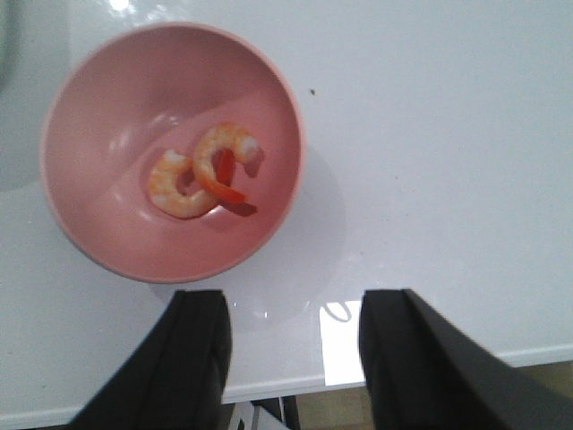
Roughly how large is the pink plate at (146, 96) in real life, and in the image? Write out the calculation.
Real span ~ 13.5 cm
Edge pixels: (40, 152), (303, 152)
Apparent span = 303 - 40 = 263 px
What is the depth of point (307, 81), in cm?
29.0
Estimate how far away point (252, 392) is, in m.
0.279
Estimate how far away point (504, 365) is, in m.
0.078
